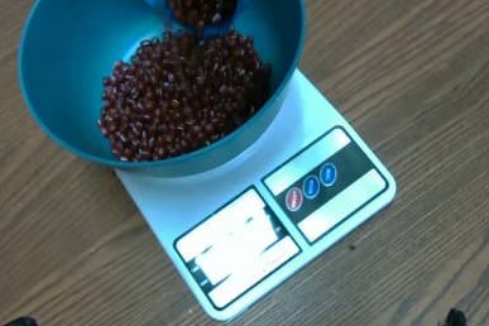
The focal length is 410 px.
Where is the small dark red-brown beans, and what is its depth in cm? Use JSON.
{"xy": [182, 95], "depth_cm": 26.8}
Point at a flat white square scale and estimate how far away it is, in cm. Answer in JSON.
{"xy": [220, 247], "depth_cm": 27.1}
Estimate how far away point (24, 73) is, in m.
0.23
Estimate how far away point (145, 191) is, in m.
0.29
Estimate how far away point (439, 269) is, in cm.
26.5
